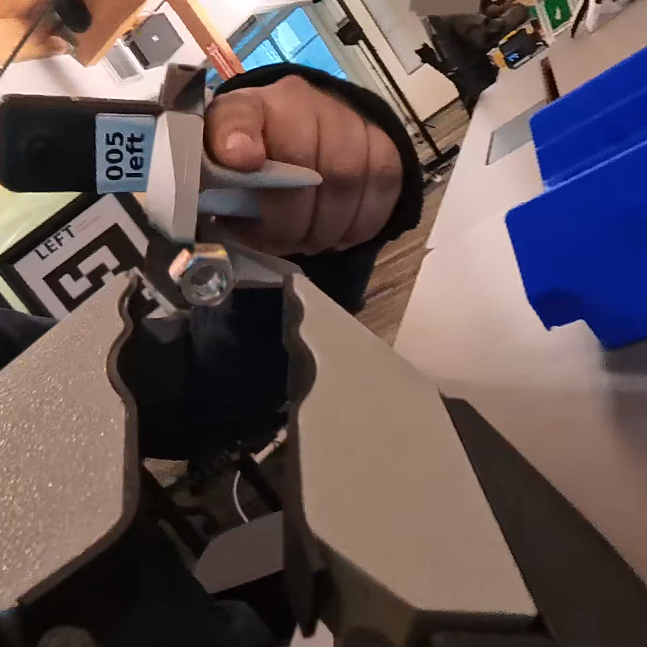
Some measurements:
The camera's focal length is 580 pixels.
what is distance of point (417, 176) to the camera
29.3cm
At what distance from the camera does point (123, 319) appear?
10.7cm
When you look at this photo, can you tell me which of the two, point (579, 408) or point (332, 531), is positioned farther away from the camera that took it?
point (579, 408)
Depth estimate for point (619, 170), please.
29.5cm
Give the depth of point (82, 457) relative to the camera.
7.6cm
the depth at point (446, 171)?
522.0cm
